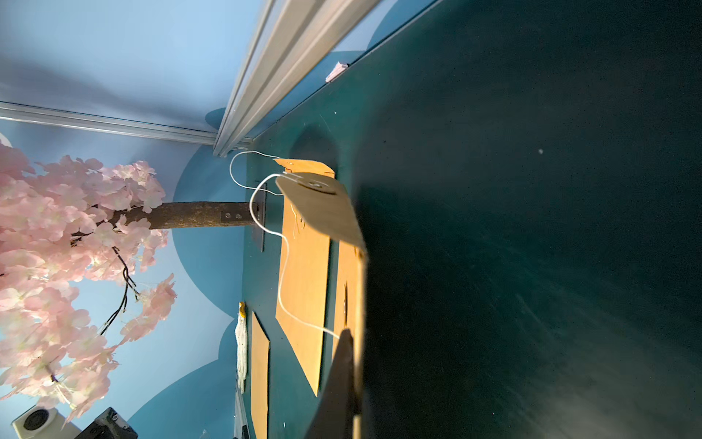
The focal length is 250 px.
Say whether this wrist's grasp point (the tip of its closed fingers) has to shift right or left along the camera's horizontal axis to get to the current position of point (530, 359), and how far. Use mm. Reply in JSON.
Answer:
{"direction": "right", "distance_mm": 75}

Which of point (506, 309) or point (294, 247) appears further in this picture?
point (294, 247)

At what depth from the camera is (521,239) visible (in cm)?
10.7

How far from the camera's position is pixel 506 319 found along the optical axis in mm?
111

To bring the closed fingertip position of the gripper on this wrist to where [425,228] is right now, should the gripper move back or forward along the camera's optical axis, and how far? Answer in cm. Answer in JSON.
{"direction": "forward", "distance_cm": 5.8}

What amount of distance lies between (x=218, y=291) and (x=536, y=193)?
3.055 feet

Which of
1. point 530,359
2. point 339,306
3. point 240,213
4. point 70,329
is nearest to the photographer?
point 530,359

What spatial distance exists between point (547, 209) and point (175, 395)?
43.88 inches

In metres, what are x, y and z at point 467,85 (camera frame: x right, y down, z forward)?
(0.063, -0.061, 0.134)

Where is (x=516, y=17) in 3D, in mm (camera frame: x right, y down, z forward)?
(77, -81, 115)

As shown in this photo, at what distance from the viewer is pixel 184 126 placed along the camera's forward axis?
684 millimetres

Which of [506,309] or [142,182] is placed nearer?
[506,309]

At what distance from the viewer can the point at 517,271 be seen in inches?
4.26

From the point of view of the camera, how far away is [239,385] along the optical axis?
76.9cm

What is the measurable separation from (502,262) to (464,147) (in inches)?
2.28

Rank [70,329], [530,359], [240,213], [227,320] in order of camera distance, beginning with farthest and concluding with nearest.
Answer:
[227,320] > [240,213] > [70,329] > [530,359]

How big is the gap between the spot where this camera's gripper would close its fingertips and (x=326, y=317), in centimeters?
18.8

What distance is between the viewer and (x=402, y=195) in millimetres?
173

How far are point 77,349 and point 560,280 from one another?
561mm

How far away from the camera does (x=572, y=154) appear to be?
0.311ft

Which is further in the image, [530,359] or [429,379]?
[429,379]

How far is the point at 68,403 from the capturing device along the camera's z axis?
33.9 centimetres

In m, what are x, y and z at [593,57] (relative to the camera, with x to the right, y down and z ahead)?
(0.090, -0.051, 0.091)

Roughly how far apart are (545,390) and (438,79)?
15.2 cm

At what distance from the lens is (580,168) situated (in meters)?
0.09

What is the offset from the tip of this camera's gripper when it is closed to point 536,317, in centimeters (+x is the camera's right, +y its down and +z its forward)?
(7.6, -0.7, 0.7)
